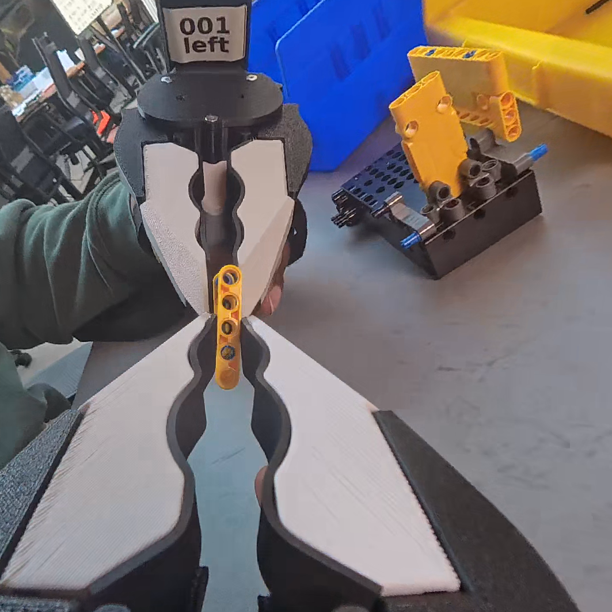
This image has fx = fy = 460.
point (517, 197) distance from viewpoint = 244 millimetres
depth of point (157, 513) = 67 millimetres
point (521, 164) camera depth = 236 millimetres
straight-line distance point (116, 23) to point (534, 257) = 5116 millimetres
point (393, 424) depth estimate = 94 millimetres
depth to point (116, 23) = 4310 millimetres
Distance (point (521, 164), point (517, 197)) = 15 millimetres
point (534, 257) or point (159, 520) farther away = Point (534, 257)
